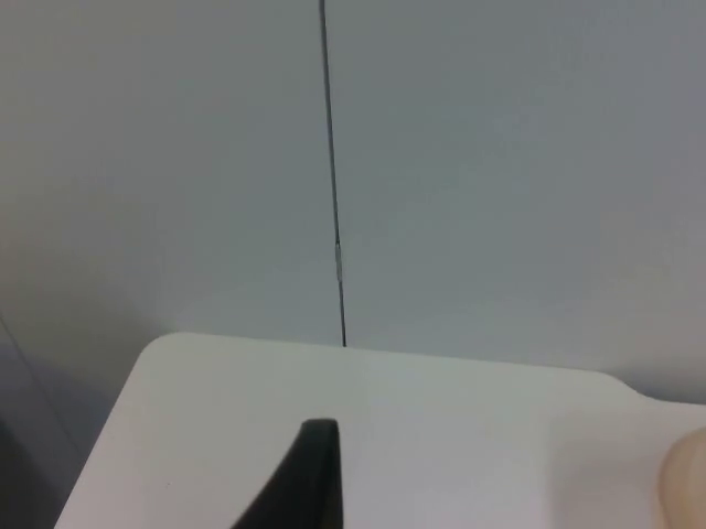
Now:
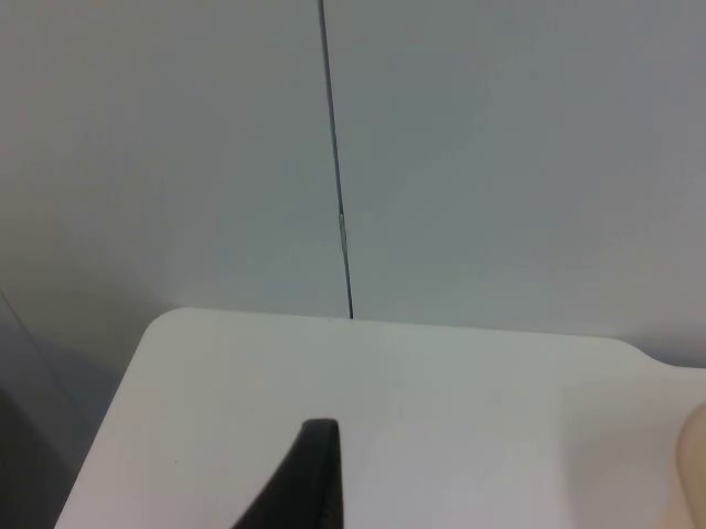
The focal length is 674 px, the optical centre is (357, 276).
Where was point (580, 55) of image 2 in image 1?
[567, 98]
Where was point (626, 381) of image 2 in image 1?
[612, 415]
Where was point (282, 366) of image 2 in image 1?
[275, 393]
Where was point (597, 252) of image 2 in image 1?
[584, 287]
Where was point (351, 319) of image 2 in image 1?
[344, 346]
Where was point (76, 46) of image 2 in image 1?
[86, 79]
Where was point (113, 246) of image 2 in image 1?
[112, 272]
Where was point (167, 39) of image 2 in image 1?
[174, 74]
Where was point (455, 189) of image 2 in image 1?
[447, 222]
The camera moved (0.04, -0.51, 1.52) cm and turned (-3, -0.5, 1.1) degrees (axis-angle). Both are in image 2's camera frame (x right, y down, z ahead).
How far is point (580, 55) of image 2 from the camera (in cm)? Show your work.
Match in image 1: (567, 98)
Lens distortion: small
Without the rotation = (567, 98) rotated by (3, 0.5, -1.1) degrees = (573, 55)
Parallax in x = 573 - 580 = -7 px, too small to triangulate
Depth: about 45.5 cm
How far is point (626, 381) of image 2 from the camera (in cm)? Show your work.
Match in image 1: (612, 415)
Lens distortion: small
Without the rotation = (612, 415) rotated by (3, 0.5, -1.1) degrees = (619, 374)
Parallax in x = 619 - 626 = -7 px, too small to triangulate
Depth: about 64.6 cm
